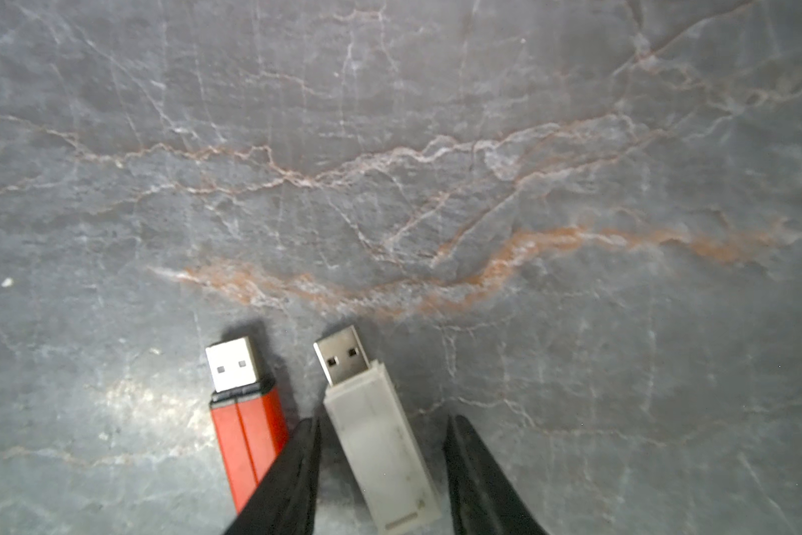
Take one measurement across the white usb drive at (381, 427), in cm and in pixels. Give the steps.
Physical size ≈ 1.9 cm
Opposite edges: (341, 445), (406, 417)
Size in pixels = √((406 - 341)² + (445 - 417)²) = 71 px
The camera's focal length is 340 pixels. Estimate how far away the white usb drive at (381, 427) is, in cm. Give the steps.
Distance = focal length · physical size / size in pixels = 340 · 1.9 / 71 = 9.1 cm
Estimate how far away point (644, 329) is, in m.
0.10
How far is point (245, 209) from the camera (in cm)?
9.5
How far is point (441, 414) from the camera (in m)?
0.10
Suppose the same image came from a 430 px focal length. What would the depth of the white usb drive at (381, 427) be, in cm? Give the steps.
Distance = focal length · physical size / size in pixels = 430 · 1.9 / 71 = 11.5 cm
